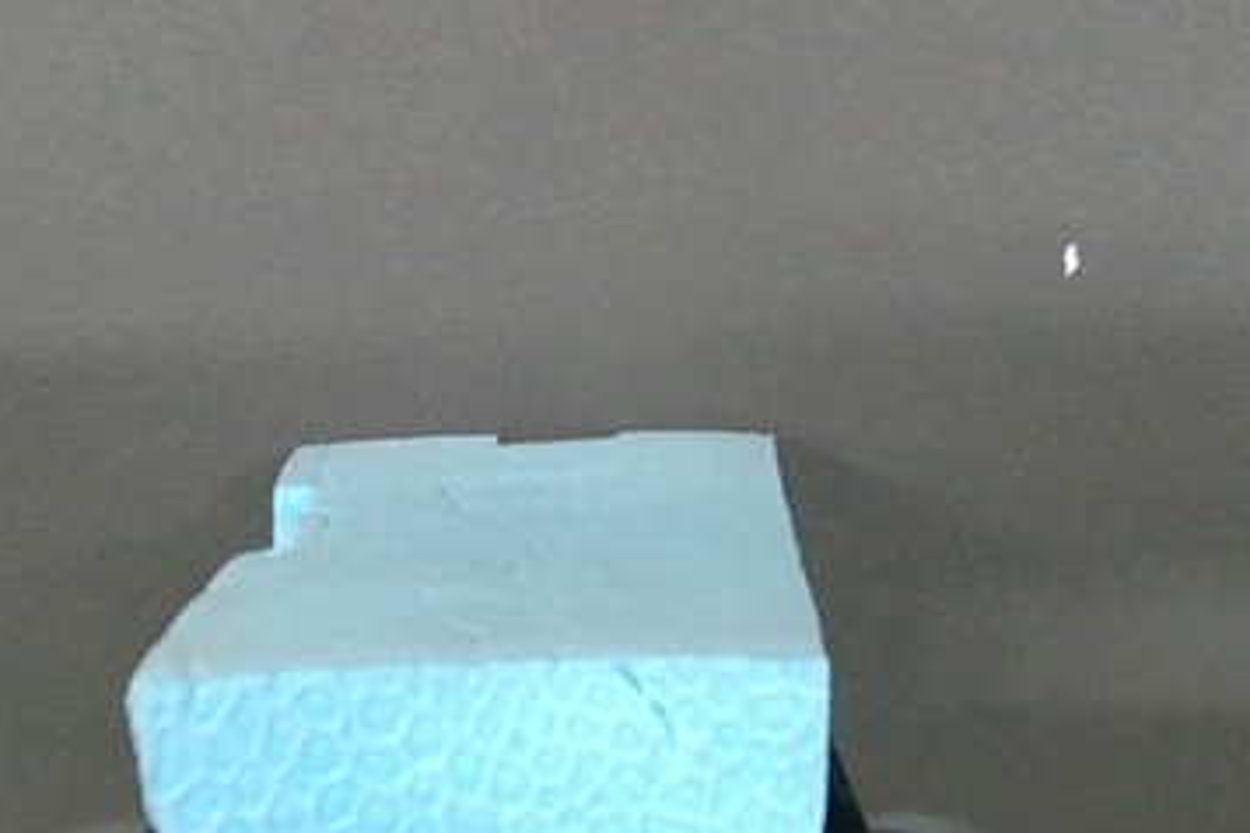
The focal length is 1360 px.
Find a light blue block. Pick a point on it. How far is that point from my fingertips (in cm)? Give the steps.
Where the fingertips would meet: at (535, 808), depth ~ 16.4 cm
Light blue block: at (481, 743), depth ~ 10.7 cm
Forward = object depth - fingertip depth = 10.7 - 16.4 = -5.7 cm
Right of the fingertips ~ -0.1 cm
Down from the fingertips ~ -2.7 cm
Straight-line distance = sqrt(forward**2 + right**2 + down**2) = sqrt((-5.7)**2 + (-0.1)**2 + (-2.7)**2) = 6.3 cm
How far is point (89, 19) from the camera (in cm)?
15.7
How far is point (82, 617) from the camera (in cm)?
17.1
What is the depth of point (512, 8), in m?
0.16
